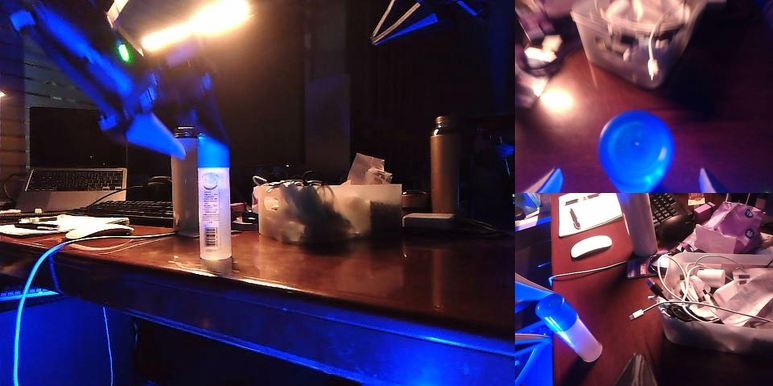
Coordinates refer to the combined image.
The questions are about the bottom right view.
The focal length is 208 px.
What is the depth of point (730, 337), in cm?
30.6
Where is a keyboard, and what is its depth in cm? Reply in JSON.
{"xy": [665, 201], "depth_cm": 64.0}
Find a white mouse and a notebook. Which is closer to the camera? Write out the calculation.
White mouse: at (590, 246), depth ≈ 58.1 cm
Notebook: at (589, 208), depth ≈ 73.9 cm
Depths: 58.1 < 73.9
Answer: white mouse
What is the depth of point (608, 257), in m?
0.557
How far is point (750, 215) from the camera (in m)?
0.466
